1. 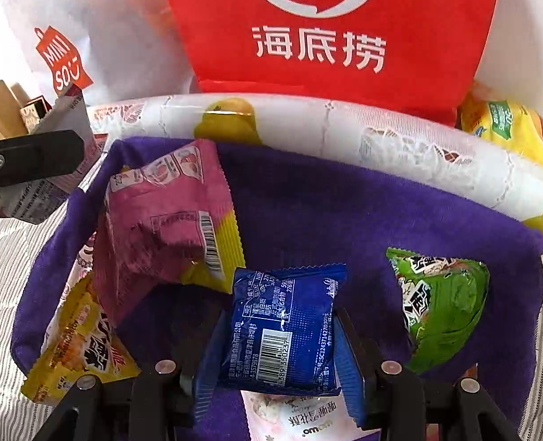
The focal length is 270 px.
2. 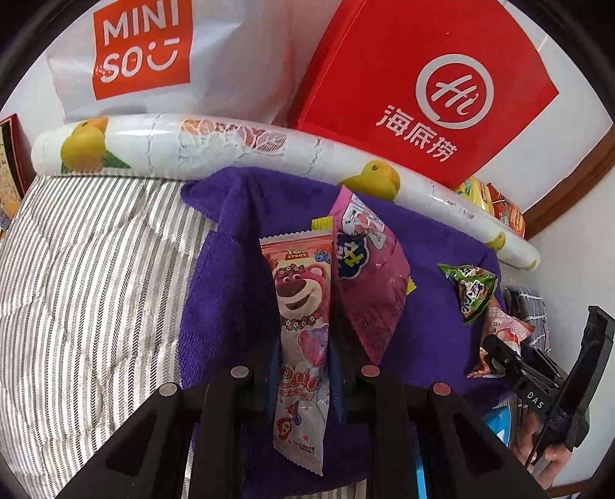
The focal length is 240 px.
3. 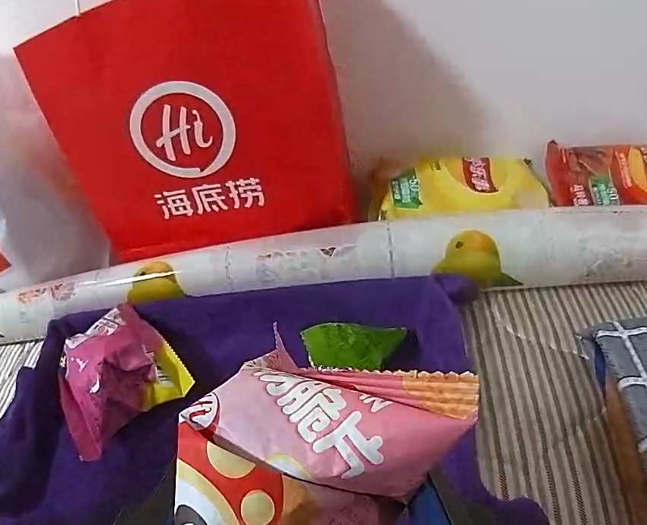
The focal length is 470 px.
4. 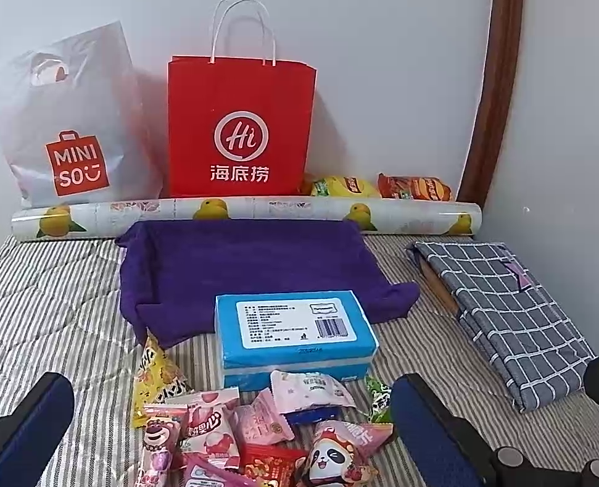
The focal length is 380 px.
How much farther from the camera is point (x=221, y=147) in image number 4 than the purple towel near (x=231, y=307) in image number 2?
462 mm

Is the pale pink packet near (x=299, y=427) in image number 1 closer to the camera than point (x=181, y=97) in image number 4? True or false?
True

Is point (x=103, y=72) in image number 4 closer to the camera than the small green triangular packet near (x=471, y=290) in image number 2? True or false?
False

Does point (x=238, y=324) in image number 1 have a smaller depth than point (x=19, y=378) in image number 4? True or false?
True

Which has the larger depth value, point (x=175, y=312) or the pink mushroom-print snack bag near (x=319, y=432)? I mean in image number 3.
Point (x=175, y=312)

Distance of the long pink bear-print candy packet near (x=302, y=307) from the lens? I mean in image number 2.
102 mm

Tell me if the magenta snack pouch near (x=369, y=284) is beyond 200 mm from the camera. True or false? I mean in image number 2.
False

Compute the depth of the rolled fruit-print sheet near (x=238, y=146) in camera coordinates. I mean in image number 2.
144 mm

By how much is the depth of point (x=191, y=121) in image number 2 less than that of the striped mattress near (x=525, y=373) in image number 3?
171 mm

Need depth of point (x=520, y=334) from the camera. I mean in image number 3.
330 mm

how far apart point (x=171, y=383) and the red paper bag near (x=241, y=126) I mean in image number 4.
402 mm

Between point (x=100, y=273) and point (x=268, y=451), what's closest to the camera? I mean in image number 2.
Point (x=268, y=451)

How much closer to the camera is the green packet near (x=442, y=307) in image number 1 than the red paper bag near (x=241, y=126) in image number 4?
472 mm

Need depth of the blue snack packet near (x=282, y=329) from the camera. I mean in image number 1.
103 mm

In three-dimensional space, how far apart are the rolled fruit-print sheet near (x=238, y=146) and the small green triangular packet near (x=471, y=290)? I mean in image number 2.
259 mm

